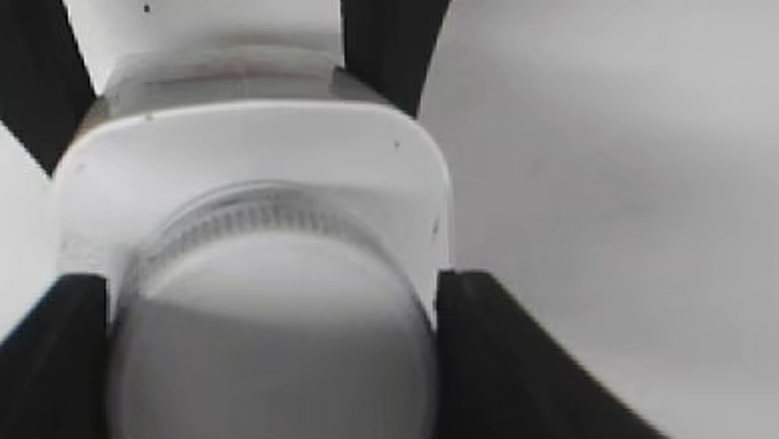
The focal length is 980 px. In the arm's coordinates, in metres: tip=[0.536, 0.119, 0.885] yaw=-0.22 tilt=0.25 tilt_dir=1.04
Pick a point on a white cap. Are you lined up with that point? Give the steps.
White cap: at (273, 397)
Spot straight below the gripper: (275, 349)
Gap right in the picture ≈ -0.002 m
Gap up in the picture ≈ 0.001 m
Picture right, in the arm's axes = (cos(yaw), sin(yaw)) = (cos(-0.22), sin(-0.22)) = (0.976, -0.218)
Picture up, in the arm's axes = (-sin(yaw), cos(yaw)) = (0.218, 0.976)
Move = gap right × picture right + gap up × picture up = -0.002 × (0.976, -0.218) + 0.001 × (0.218, 0.976) = (-0.002, 0.001) m
Target = tip + move = (0.536, 0.119) + (-0.002, 0.001) = (0.534, 0.120) m
Distance to move = √((-0.002)² + 0.001²) = 0.002 m
Lined up (within 0.02 m)? 0.002 < 0.02, so yes
